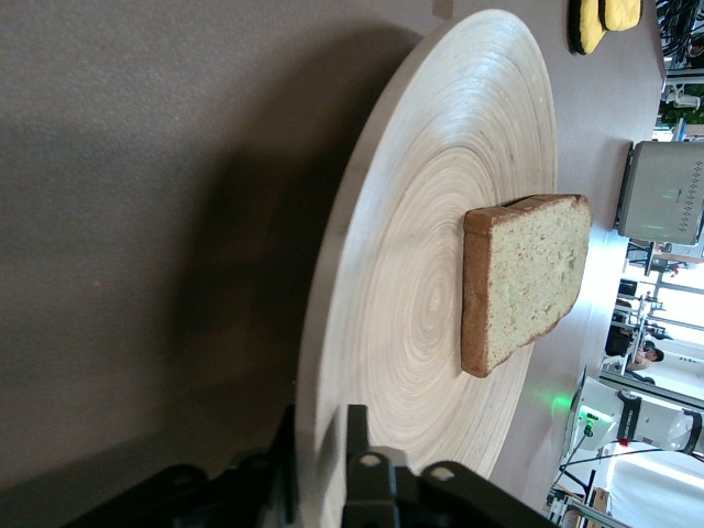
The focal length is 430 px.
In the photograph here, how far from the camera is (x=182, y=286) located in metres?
0.13

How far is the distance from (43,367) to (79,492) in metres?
0.04

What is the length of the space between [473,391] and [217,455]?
0.22m

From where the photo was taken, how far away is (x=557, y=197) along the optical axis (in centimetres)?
31.1

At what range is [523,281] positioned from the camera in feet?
0.97

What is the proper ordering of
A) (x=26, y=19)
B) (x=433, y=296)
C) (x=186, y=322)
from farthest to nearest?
1. (x=433, y=296)
2. (x=186, y=322)
3. (x=26, y=19)

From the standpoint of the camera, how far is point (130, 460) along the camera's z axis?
0.13m

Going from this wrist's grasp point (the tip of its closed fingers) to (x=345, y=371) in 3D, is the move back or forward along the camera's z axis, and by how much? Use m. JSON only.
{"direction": "forward", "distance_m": 0.020}

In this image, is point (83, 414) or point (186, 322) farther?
point (186, 322)

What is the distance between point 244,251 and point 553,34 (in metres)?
0.39

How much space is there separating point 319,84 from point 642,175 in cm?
116.2

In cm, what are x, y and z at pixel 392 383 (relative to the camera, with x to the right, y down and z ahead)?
(1.9, 6.1, 22.6)

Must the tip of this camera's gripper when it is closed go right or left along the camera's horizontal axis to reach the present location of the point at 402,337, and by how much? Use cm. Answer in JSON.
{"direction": "right", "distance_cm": 3.5}

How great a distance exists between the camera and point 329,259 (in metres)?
0.12

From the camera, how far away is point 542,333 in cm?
33.8

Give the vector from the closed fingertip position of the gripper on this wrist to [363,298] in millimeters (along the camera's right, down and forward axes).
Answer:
(14, -49, 24)

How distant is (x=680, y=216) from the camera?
1.03 metres

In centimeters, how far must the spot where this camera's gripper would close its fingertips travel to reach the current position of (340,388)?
2.3

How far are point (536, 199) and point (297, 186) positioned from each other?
0.21 m

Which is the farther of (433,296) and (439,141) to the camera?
(433,296)

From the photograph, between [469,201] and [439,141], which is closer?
[439,141]

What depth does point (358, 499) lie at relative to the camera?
0.10 m

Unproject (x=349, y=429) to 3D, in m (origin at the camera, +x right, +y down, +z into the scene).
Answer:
(-0.002, 0.053, 0.140)

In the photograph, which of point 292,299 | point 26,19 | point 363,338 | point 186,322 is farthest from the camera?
point 363,338

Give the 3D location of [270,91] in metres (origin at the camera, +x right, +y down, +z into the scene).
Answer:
(-0.029, -0.060, 0.145)

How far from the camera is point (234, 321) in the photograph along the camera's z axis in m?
0.15

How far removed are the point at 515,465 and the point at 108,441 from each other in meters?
0.65
